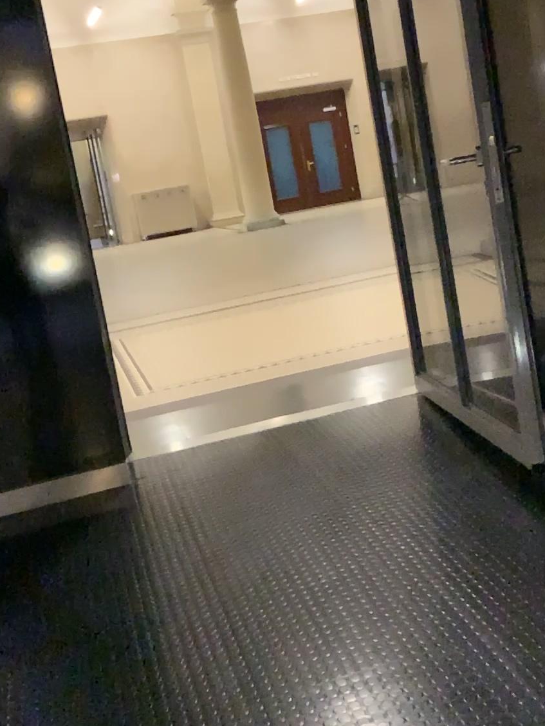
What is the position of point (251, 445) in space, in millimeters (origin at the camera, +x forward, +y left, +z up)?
(4351, 84, -341)

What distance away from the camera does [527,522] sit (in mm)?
3208

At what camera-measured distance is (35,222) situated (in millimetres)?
3902

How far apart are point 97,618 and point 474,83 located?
1994mm

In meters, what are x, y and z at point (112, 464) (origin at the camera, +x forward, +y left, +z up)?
(4.07, 0.62, -0.39)

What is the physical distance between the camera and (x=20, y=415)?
13.2ft

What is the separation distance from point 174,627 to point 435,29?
2569 mm

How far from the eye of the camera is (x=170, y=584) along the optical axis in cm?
317

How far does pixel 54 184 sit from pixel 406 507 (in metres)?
1.79

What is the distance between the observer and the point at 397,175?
4.39 metres

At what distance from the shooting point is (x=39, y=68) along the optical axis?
3.84 m

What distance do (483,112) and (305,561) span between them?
150 centimetres

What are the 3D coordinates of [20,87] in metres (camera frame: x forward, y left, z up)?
(3.81, 0.94, 1.03)

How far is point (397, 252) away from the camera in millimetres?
4611

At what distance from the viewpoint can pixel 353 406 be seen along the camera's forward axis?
4701 mm

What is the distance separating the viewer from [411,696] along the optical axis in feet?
8.02
